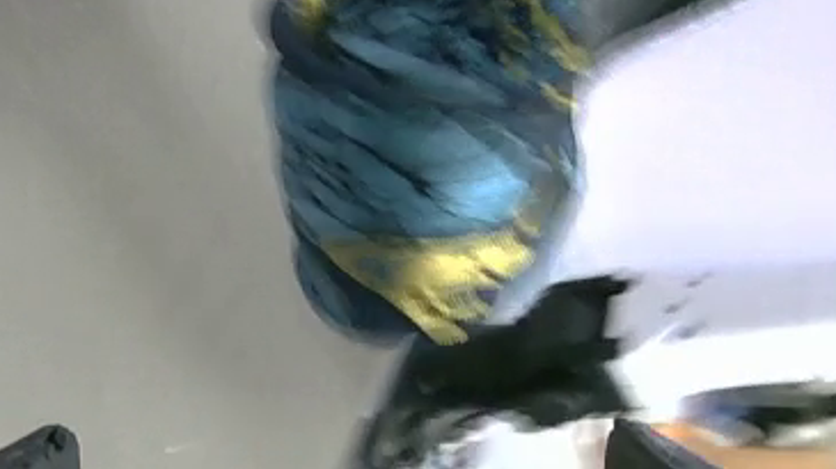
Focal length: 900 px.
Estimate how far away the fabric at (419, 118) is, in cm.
16.3
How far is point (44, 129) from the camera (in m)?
0.355
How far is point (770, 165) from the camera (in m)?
0.713
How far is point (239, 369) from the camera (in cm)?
46.1
